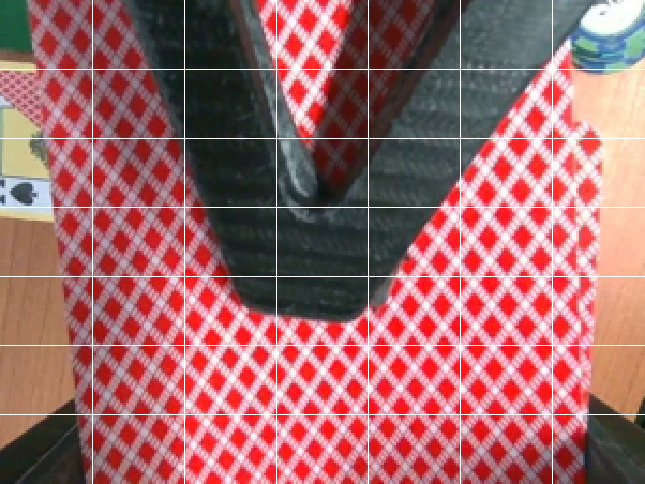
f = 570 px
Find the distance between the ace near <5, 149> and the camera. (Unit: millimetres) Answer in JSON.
{"value_mm": 231}

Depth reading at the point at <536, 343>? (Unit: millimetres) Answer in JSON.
{"value_mm": 68}

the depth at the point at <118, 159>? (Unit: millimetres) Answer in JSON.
{"value_mm": 68}

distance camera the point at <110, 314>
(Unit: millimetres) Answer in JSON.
{"value_mm": 70}

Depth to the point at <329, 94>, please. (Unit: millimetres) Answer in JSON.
{"value_mm": 63}

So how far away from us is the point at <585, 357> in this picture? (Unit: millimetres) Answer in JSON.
{"value_mm": 69}

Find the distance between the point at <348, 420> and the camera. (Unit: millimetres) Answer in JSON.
{"value_mm": 70}

